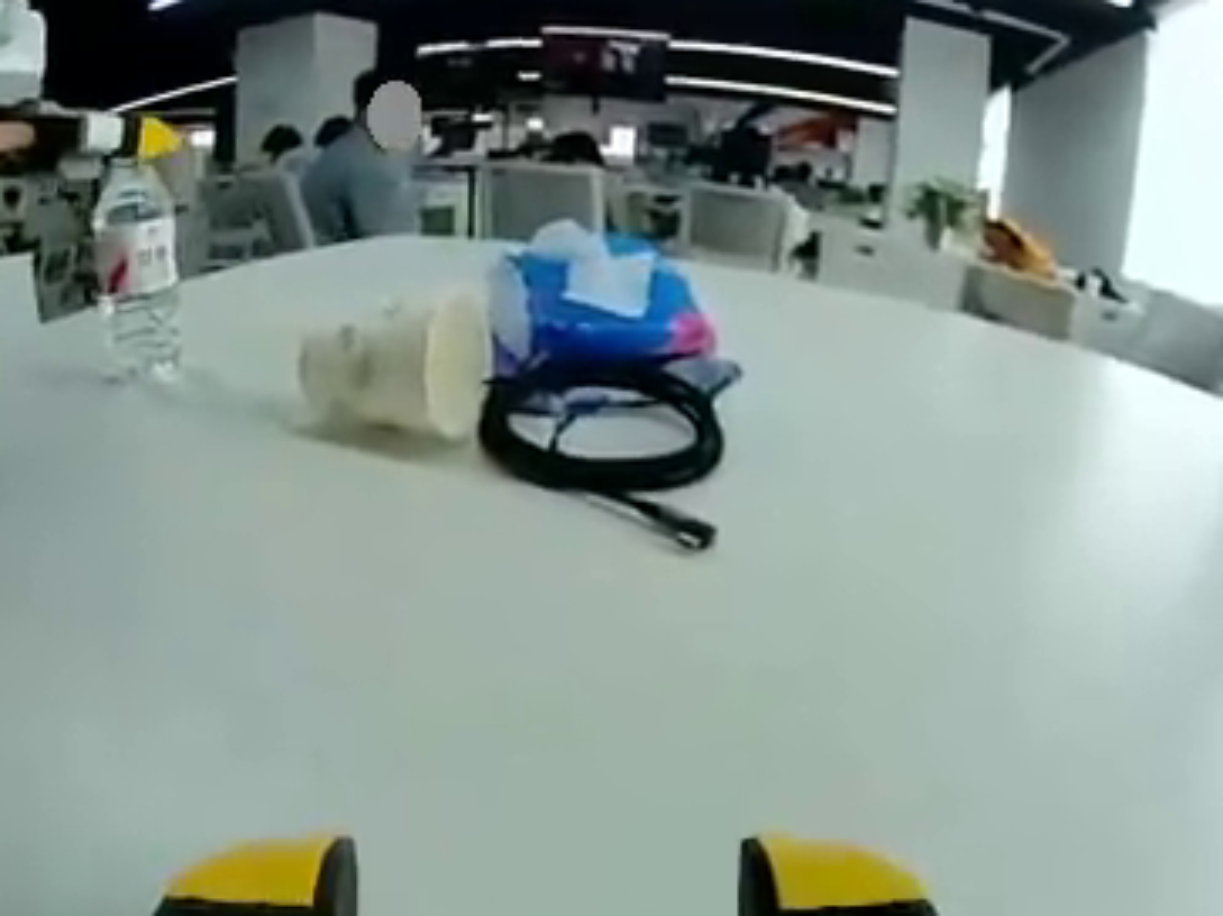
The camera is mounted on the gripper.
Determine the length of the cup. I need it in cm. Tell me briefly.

Taking its longest dimension, the cup measures about 9.8 cm.

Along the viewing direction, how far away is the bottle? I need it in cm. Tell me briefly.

From the lens, the bottle is about 39.3 cm away.

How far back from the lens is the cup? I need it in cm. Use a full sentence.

In camera coordinates, the cup has a depth of 32.7 cm.

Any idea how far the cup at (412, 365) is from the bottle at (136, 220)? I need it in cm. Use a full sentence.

In the real scene, the cup at (412, 365) and the bottle at (136, 220) are separated by 25.4 cm, point to point.

